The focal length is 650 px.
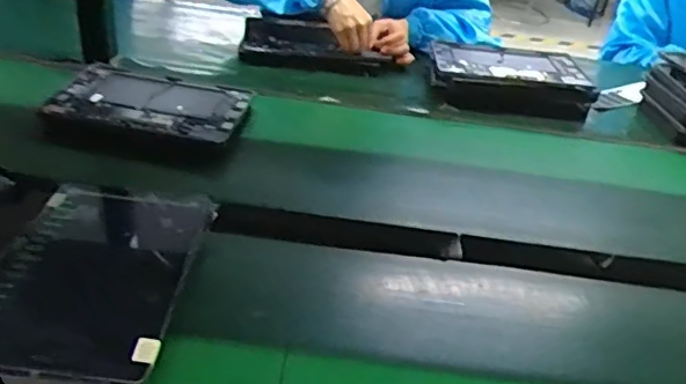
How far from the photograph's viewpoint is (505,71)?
3.409 ft

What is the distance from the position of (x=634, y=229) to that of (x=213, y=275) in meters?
0.580

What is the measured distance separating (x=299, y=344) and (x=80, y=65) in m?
0.598

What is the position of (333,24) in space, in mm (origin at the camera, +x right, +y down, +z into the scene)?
(-16, -271, 1044)

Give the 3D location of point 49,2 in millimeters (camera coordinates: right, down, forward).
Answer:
(-597, -385, 1311)

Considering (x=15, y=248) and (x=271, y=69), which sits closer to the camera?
(x=15, y=248)

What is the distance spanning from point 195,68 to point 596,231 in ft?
2.189

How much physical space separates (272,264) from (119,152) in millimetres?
278

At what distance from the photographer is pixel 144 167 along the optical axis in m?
0.812

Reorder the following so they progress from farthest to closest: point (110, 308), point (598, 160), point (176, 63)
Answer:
1. point (176, 63)
2. point (598, 160)
3. point (110, 308)

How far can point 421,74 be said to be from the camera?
1.149m

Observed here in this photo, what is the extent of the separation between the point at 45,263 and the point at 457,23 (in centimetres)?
89.9

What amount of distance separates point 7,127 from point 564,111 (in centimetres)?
82.2

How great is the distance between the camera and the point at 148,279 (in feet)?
1.981

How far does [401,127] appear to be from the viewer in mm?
977

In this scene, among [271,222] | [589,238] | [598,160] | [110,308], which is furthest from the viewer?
[598,160]

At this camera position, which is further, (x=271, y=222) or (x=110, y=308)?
(x=271, y=222)

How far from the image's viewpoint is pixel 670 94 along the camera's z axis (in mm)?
1055

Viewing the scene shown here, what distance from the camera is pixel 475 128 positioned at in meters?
0.994

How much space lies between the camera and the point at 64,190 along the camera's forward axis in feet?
2.280

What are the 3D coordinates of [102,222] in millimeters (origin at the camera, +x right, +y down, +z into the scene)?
(-251, 32, 672)

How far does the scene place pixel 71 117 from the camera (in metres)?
0.845
